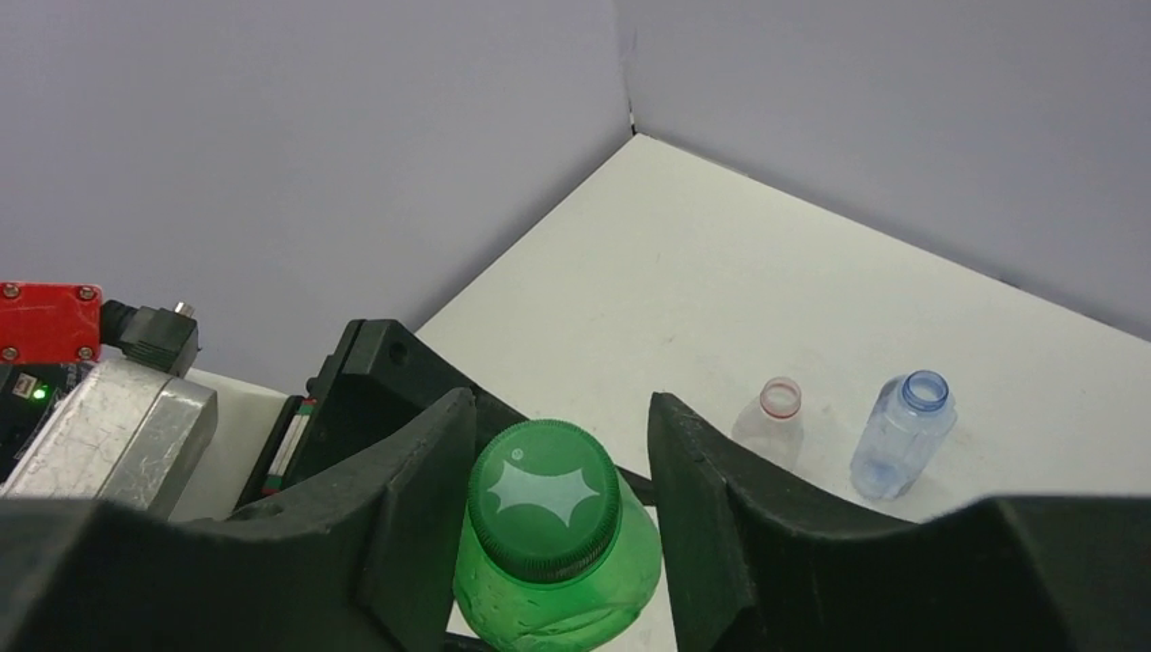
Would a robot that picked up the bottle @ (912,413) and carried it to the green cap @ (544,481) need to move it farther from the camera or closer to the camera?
closer
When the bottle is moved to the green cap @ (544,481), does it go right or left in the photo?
left
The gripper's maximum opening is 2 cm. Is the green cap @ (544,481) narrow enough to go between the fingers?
no
